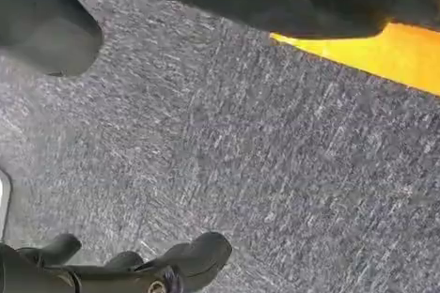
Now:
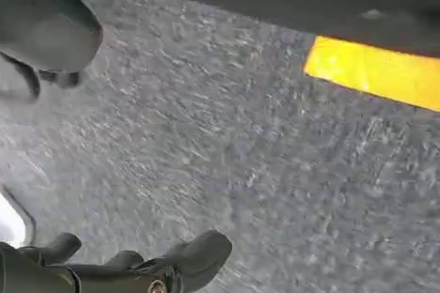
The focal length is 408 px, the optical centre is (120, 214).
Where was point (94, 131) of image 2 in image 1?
[70, 91]
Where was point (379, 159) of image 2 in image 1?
[333, 123]
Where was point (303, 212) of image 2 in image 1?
[264, 173]
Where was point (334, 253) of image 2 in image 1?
[289, 210]
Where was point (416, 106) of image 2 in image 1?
[368, 73]
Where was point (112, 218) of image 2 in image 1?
[87, 177]
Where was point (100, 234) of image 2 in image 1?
[75, 192]
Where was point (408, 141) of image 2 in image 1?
[359, 106]
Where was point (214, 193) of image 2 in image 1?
[184, 153]
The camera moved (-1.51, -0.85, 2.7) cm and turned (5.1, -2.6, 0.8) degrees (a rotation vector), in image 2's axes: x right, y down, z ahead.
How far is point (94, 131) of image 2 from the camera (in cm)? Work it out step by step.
Match in image 1: (70, 91)
Lens distortion: small
With the camera's turn undone = (70, 91) rotated by (-5.1, 2.6, -0.8) degrees = (88, 131)
Disparity in x = 88 - 94 = -6 px, too small to triangulate
Estimated depth ~ 82.6 cm
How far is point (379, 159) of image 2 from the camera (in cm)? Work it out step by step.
Match in image 1: (333, 123)
Lens distortion: small
With the camera's turn undone = (333, 123) rotated by (-5.1, 2.6, -0.8) degrees = (352, 156)
Disparity in x = 352 - 379 = -27 px
Pixels from centre = 352 - 120 = 232 px
Depth = (focal length * move right - pixels from centre * move ahead) / disparity = (408 * (-1.51) - 232 * 2.7) / (-27) = (-616.08 - 626.4) / (-27) = -1242.48 / (-27) = 46.0 cm
